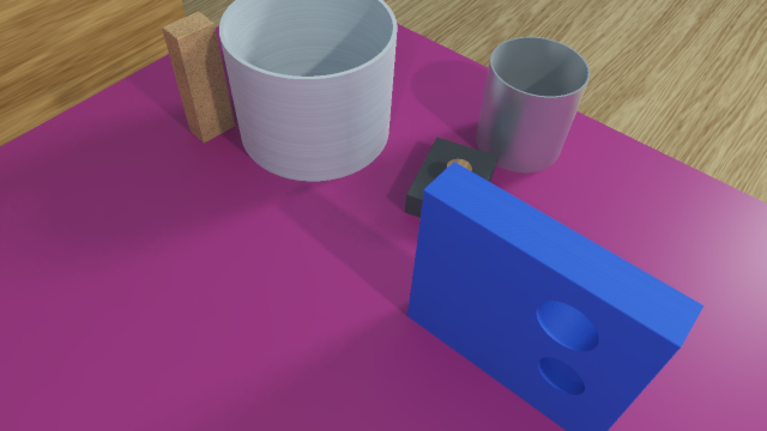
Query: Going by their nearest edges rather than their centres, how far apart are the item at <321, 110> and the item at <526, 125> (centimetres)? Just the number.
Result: 8.3
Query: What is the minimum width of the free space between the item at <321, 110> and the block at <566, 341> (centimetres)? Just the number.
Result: 14.0
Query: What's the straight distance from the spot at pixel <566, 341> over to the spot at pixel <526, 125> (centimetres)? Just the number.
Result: 22.6
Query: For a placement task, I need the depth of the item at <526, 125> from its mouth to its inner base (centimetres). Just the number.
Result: 8.8
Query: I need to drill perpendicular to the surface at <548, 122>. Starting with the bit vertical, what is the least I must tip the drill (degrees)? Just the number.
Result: 89
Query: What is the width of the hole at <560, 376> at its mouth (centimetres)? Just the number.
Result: 3.2
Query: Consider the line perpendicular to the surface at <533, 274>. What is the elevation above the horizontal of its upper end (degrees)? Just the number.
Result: 0
